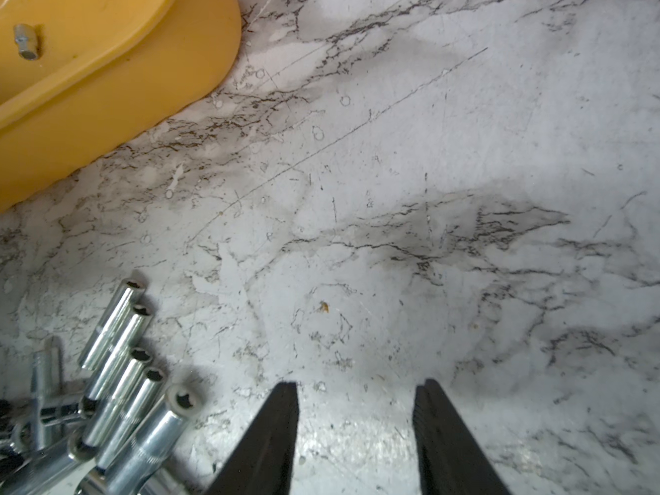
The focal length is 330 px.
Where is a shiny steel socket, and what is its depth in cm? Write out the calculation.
Position in the image: (144, 453)
Opposite edges: (136, 430), (168, 455)
Size in pixels = sqrt((168 - 136)^2 + (455 - 430)^2) = 41 px
Real size: about 1.9 cm
Depth = focal length * real size / size in pixels = 330 * 1.9 / 41 = 15.3 cm
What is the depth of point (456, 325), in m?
0.154
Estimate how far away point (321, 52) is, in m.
0.186
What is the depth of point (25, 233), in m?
0.208
